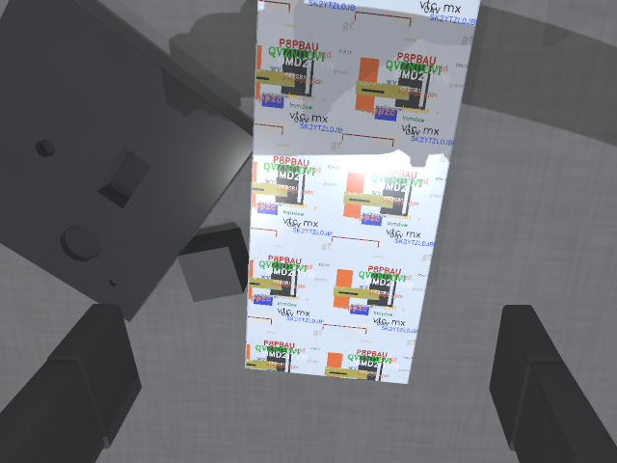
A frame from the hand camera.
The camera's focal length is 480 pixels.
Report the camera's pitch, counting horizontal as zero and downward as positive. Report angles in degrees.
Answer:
68
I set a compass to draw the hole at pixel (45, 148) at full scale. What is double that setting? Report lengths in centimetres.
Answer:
1.3
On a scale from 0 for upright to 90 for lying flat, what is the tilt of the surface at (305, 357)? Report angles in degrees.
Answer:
90
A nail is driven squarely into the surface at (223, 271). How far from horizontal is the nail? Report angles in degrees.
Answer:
90
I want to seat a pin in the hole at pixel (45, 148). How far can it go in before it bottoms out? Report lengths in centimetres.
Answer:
0.9
